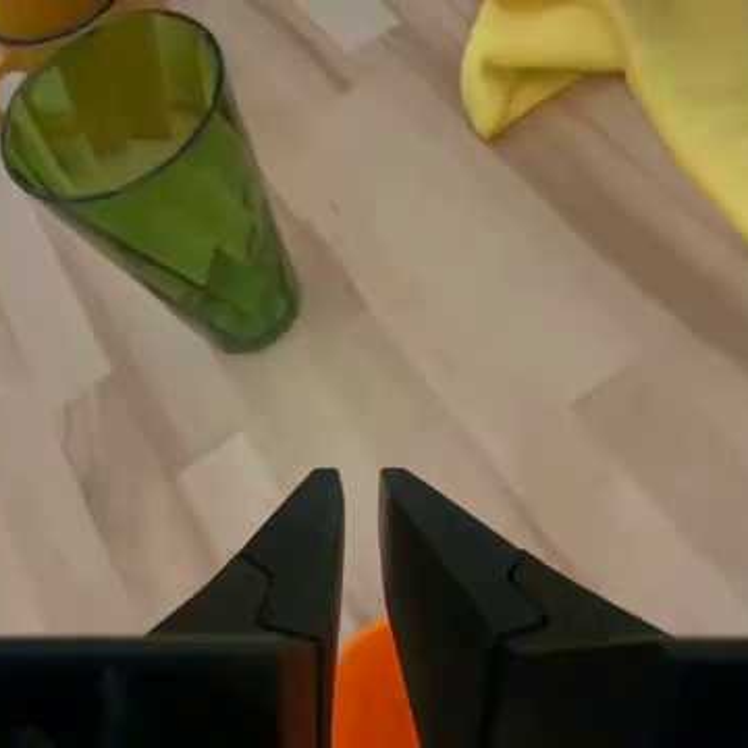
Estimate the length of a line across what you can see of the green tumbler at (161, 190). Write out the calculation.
Physical size ≈ 7.7 cm
Endpoints: (67, 221), (255, 160)
Apparent size = sqrt((255 - 67)^2 + (221 - 160)^2) = 198 px
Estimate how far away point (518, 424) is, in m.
0.32
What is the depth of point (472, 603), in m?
0.07
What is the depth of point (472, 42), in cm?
37.0
